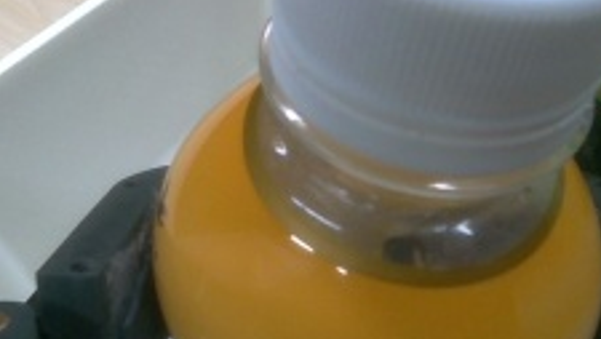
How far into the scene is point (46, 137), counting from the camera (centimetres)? 17.9 cm
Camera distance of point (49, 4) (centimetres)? 30.6 cm
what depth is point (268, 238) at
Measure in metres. 0.066 m
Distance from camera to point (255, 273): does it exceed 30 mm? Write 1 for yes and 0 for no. 1
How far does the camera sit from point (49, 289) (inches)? 2.7 in
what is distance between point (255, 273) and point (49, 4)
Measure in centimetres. 29.0 cm
